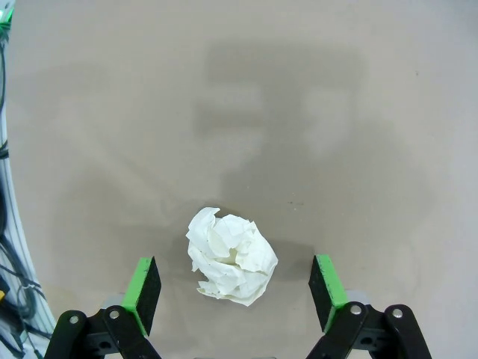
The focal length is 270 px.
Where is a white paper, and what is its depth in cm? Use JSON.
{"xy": [228, 248], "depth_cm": 12.1}
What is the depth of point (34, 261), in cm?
17.7
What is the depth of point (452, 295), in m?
0.145
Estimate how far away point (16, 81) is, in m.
0.140
